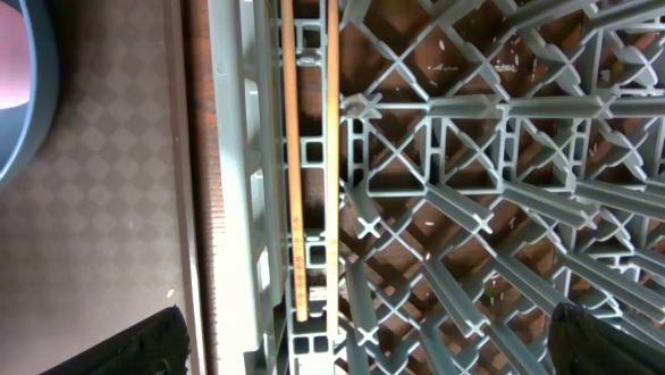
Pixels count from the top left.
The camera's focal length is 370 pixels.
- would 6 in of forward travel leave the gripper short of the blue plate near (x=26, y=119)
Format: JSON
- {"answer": false}
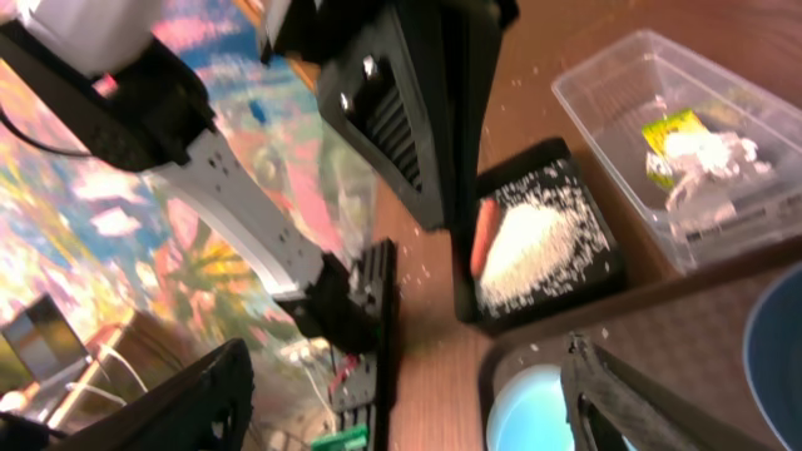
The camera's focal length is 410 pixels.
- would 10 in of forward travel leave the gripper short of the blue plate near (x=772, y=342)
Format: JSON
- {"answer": false}
